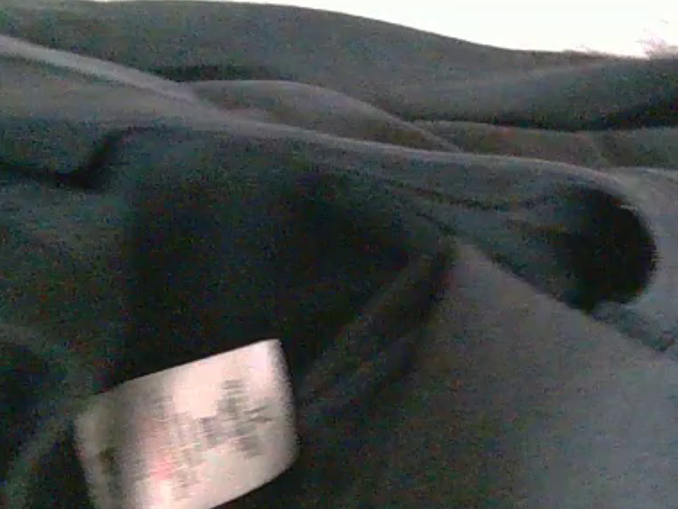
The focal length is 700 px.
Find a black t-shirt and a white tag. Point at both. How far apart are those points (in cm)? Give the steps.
Black t-shirt: at (587, 222), depth ≈ 14.7 cm
White tag: at (182, 440), depth ≈ 13.9 cm
Offset across the image ≈ 9.5 cm
Depth offset = 14.7 − 13.9 = 0.8 cm
Straight-line distance = √(offset across the image² + depth offset²) = √(9.5² + 0.8²) = 9.5 cm
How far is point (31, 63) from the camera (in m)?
0.119
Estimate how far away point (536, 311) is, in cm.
12.7
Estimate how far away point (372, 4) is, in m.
0.215
